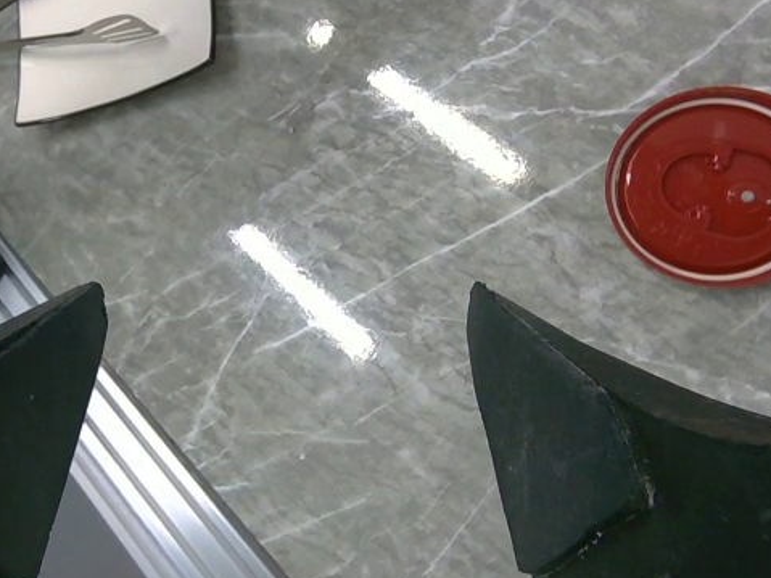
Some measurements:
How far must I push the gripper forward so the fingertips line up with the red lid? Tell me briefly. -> About 6.9 inches.
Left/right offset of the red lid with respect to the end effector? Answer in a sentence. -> It's 9.6 inches to the right.
